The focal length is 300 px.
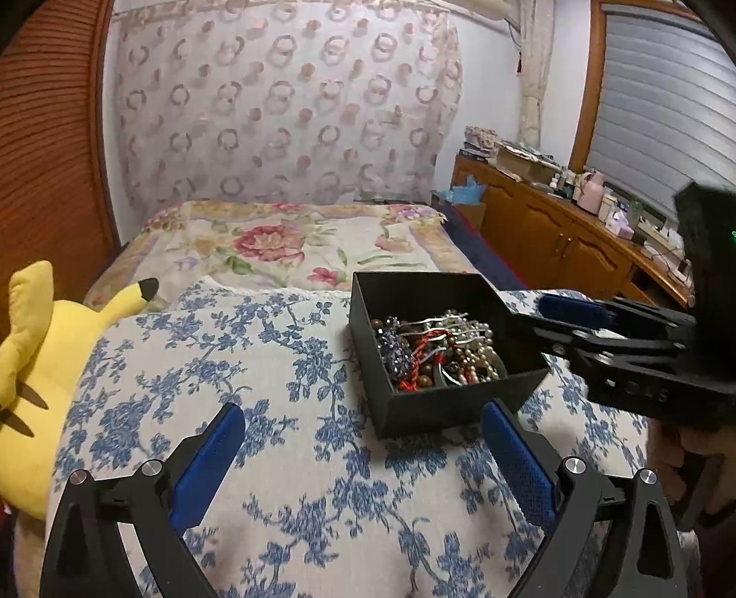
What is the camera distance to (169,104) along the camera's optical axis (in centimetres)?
126.7

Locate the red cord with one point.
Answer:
[421,354]

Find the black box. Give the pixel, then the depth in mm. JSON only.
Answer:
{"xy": [438, 413], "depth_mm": 183}

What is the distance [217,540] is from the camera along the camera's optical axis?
0.385 ft

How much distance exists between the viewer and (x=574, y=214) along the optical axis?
46.93 inches

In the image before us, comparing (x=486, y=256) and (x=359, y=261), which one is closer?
(x=359, y=261)

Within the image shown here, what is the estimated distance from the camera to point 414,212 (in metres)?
1.366

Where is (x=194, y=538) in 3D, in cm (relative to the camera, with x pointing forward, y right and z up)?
(11.4, -10.4, -14.0)

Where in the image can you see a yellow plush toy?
(36,359)

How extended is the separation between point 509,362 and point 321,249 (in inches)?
33.31

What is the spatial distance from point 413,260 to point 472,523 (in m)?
0.909

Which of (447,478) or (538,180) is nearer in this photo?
(447,478)

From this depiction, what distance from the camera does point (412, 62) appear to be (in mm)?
1531

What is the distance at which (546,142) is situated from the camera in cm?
164.1

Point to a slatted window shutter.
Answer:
(668,104)

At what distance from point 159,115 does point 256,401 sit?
80.59 inches

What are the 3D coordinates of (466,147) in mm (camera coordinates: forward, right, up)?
(1988, 741, 1158)

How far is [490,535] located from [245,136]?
6.731 ft

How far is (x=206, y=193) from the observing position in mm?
1707

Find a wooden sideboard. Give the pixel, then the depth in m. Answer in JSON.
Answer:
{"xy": [560, 237], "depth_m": 1.282}

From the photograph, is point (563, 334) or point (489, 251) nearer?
point (563, 334)

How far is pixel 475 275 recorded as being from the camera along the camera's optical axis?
0.926ft
